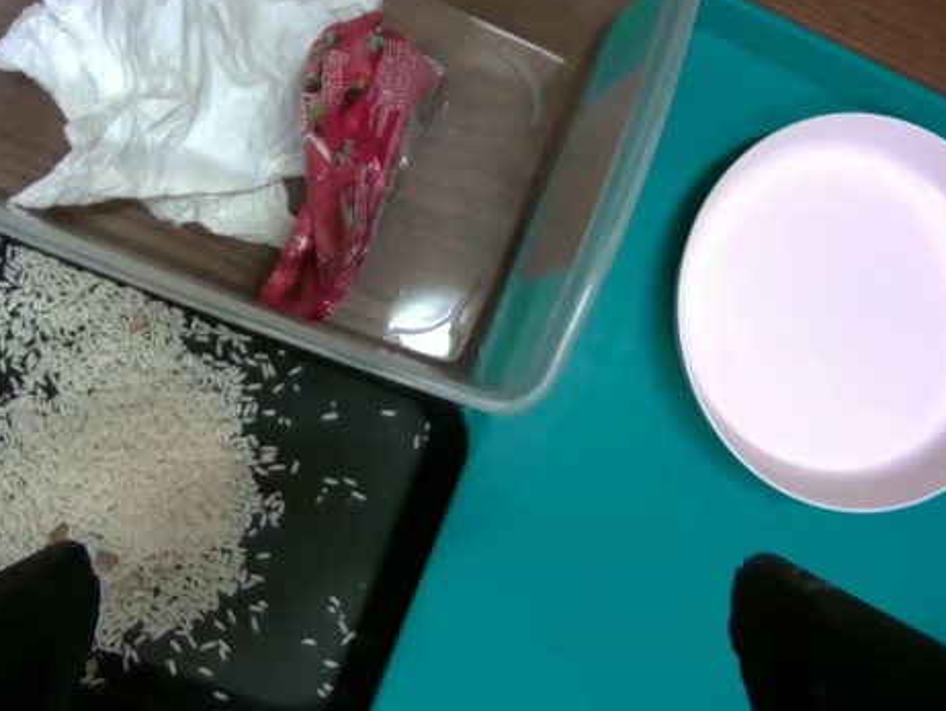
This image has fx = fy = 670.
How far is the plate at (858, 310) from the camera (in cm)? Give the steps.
Real size ~ 18.8 cm
Opposite edges: (858, 113), (858, 511)
Size in the image = 511 - 113 = 398 px
Depth = focal length * real size / size in the image = 670 * 18.8 / 398 = 31.6 cm
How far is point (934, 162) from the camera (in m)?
0.321
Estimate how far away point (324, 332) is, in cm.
20.9
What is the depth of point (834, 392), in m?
0.324
